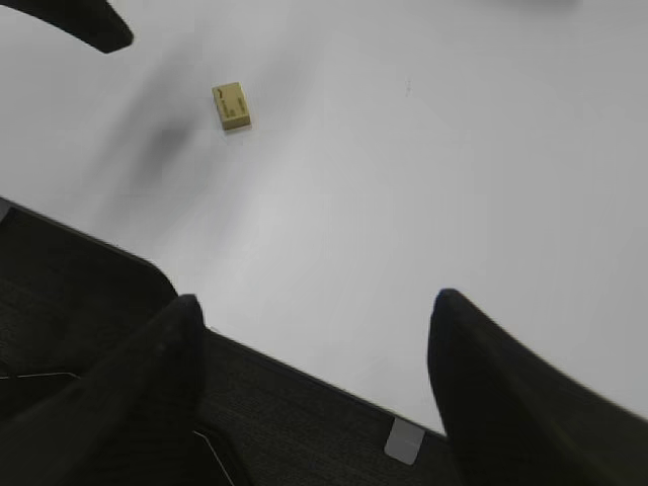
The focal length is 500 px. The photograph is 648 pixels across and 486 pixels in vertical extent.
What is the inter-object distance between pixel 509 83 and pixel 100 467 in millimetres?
404

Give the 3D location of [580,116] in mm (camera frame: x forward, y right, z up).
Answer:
(390, 198, 83)

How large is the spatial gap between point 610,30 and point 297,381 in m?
0.789

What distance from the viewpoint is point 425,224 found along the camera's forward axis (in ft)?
1.137

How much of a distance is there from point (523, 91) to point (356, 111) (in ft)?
0.444

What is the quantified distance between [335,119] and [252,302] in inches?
5.99

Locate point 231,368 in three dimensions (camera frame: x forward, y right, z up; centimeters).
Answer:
(97.9, -18.7, -28.3)

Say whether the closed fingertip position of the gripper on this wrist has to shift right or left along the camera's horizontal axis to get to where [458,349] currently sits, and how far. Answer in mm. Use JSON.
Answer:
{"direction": "right", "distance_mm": 28}

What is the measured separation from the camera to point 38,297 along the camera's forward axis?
0.972 m

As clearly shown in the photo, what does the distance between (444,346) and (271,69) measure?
32.8 centimetres

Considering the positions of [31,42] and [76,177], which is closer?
[76,177]

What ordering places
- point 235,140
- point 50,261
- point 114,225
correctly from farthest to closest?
1. point 50,261
2. point 235,140
3. point 114,225

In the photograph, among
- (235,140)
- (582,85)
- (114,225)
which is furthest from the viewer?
(582,85)

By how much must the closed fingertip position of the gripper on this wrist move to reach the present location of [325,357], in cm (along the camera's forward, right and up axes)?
(18.6, 0.1, -5.7)

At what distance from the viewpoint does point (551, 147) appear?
377mm

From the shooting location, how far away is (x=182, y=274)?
32.4 centimetres

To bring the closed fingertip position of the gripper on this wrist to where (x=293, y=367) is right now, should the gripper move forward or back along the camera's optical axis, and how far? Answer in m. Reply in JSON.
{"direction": "forward", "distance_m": 0.183}

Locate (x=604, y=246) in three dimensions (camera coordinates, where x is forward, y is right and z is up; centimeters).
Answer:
(34.7, 19.3, -1.5)

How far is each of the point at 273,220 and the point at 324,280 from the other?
55 millimetres

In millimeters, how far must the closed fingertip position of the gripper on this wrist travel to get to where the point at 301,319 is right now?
199

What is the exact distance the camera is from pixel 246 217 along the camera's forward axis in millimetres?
342

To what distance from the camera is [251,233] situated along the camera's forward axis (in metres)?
0.338

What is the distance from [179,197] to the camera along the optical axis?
1.132ft

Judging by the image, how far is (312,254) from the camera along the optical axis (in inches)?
13.13

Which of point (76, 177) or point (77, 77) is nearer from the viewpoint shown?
point (76, 177)

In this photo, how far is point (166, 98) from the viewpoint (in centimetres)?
37.7

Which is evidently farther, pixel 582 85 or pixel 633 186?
pixel 582 85
